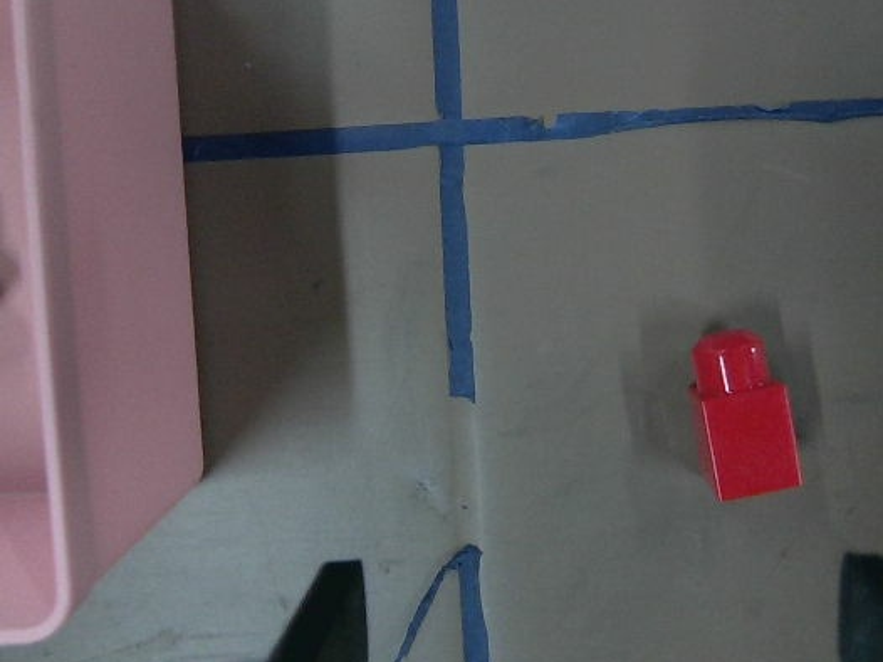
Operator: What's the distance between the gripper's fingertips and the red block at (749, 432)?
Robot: 134mm.
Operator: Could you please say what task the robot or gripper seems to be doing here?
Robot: Probably picking up a toy block
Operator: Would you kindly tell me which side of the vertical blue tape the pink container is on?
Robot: The left side
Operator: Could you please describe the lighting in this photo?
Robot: Fairly dim, with soft shadows
